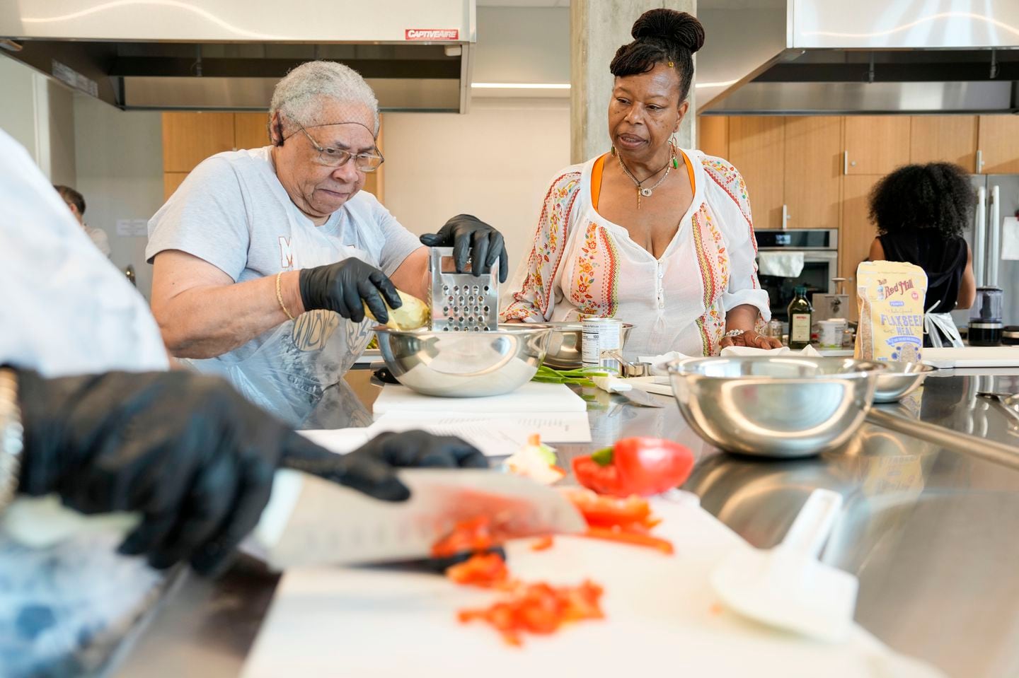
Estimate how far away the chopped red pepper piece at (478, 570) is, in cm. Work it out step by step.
Endpoints: (446, 575), (507, 567)
True size ≈ 4.1 cm
Size in pixels = √((507 - 446)² + (575 - 567)²) = 62 px
Focal length ≈ 800 px
Depth = focal length · true size / size in pixels = 800 · 4.1 / 62 = 52.9 cm
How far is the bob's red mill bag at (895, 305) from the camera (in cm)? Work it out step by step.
Endpoints: (890, 261), (890, 361)
True size ≈ 18.7 cm
Size in pixels = 361 - 261 = 100 px
Depth = focal length · true size / size in pixels = 800 · 18.7 / 100 = 149.6 cm
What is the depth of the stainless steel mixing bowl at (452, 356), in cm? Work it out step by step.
Endpoints: (383, 359), (546, 353)
True size ≈ 26.2 cm
Size in pixels = √((546 - 383)² + (359 - 353)²) = 163 px
Depth = focal length · true size / size in pixels = 800 · 26.2 / 163 = 128.6 cm
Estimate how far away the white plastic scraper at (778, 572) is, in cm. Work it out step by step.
Endpoints: (820, 488), (821, 641)
True size ≈ 8.9 cm
Size in pixels = √((821 - 820)² + (641 - 488)²) = 153 px
Depth = focal length · true size / size in pixels = 800 · 8.9 / 153 = 46.5 cm
